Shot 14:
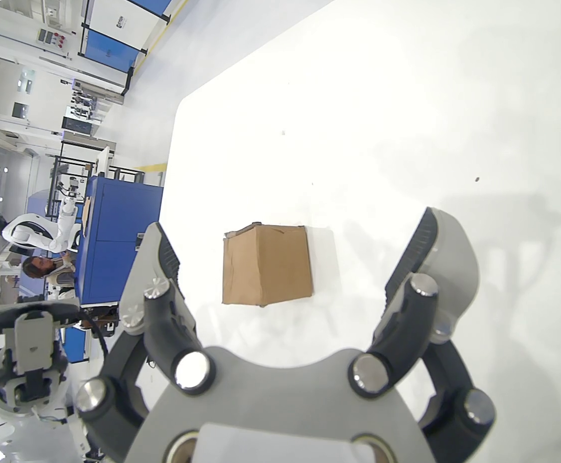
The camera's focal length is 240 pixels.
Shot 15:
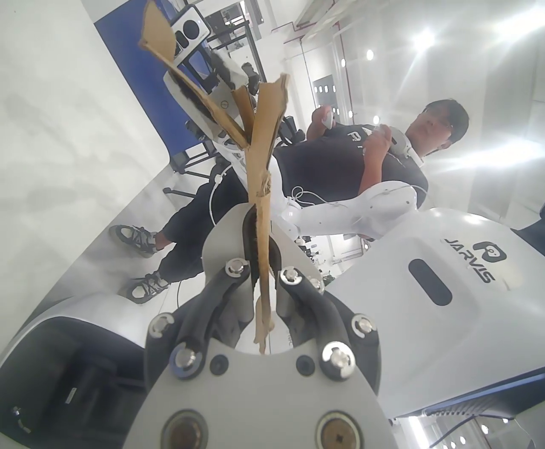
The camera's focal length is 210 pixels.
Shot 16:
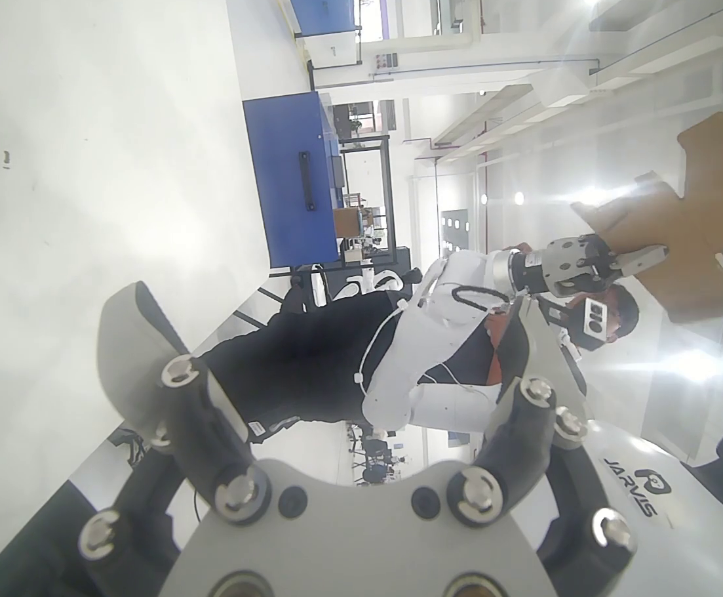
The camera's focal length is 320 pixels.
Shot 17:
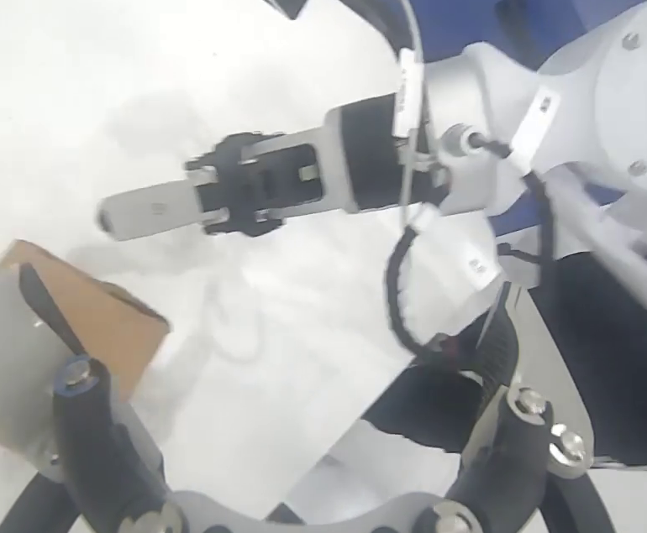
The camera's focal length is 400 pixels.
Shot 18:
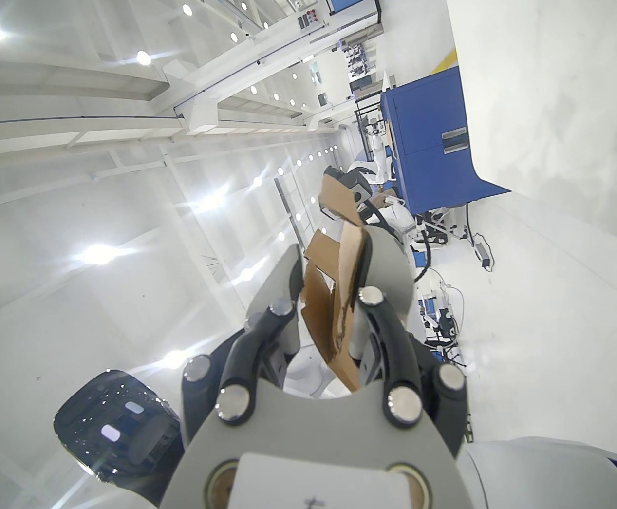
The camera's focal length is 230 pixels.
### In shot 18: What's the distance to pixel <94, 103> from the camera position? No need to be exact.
Around 310 cm.

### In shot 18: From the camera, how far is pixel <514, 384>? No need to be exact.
Around 208 cm.

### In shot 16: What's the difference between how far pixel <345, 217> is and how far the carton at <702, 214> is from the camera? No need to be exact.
Around 61 cm.

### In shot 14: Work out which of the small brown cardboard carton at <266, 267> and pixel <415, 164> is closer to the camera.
Pixel <415, 164>.

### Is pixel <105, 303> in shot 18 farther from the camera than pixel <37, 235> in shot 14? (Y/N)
Y.

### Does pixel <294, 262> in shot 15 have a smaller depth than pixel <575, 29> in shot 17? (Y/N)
Y.

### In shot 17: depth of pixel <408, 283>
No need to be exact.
Around 42 cm.

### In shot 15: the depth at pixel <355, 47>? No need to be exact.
Around 554 cm.

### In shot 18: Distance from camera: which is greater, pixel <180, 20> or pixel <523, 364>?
Pixel <180, 20>.

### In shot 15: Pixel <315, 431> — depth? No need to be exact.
Around 5 cm.

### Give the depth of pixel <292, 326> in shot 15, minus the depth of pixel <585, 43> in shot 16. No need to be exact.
-428 cm.

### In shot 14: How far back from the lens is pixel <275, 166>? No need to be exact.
Around 37 cm.

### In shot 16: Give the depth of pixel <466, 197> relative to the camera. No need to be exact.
Around 749 cm.

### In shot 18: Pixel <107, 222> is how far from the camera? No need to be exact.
Around 314 cm.

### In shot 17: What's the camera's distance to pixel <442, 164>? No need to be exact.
Around 17 cm.

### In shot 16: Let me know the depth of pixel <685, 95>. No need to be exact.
Around 352 cm.

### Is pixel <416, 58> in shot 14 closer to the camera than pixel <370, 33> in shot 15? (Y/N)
Y.

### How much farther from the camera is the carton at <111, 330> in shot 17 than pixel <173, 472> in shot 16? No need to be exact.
11 cm.

